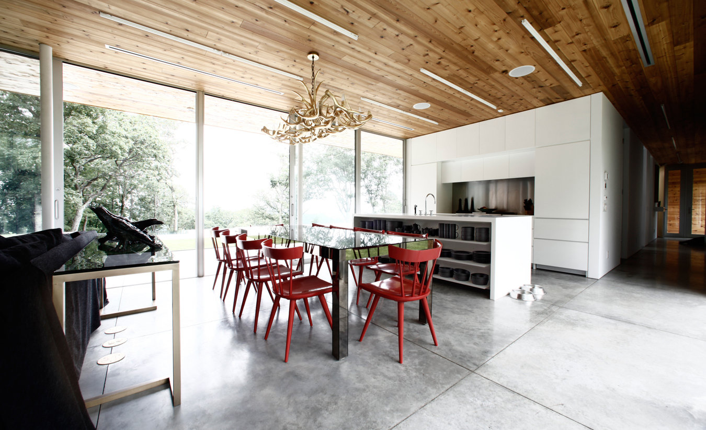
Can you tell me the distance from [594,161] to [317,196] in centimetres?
464

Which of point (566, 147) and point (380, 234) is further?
point (566, 147)

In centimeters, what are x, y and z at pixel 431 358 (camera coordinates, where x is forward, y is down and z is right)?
(207, 102, 56)

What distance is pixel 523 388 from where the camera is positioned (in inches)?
67.5

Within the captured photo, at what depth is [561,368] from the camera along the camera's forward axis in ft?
6.34

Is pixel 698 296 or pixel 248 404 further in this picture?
pixel 698 296

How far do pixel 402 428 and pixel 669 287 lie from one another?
4.72 metres

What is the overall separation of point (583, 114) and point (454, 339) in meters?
4.40

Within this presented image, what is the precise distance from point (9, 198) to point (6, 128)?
765mm

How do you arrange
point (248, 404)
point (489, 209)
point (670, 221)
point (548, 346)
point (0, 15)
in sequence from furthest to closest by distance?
point (670, 221) → point (489, 209) → point (0, 15) → point (548, 346) → point (248, 404)

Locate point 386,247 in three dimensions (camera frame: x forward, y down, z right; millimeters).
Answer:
(2365, 267, 273)

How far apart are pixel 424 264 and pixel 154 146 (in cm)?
408

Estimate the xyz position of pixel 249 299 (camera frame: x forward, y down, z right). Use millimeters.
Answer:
(3400, 986, -1202)

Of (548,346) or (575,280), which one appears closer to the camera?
(548,346)

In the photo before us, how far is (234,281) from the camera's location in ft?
13.4

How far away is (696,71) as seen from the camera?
3.81 m

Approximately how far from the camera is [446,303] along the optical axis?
3.26m

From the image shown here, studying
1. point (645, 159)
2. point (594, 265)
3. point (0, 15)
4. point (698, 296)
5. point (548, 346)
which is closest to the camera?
point (548, 346)

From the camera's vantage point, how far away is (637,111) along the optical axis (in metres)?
5.39

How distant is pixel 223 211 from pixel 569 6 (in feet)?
16.3

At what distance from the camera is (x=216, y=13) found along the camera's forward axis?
8.77 ft

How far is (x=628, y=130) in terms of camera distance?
603 centimetres

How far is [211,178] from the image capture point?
466 cm
